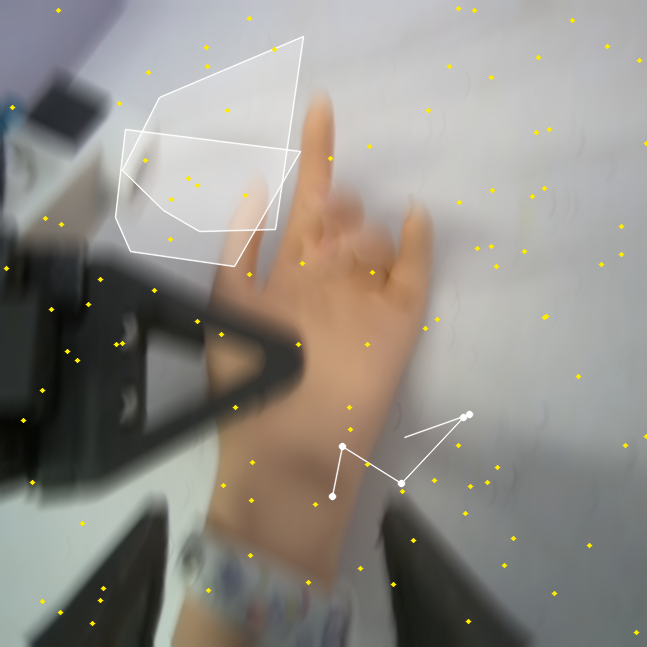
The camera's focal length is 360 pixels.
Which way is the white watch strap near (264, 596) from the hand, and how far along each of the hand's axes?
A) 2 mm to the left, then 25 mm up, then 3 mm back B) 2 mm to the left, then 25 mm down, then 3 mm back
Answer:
B
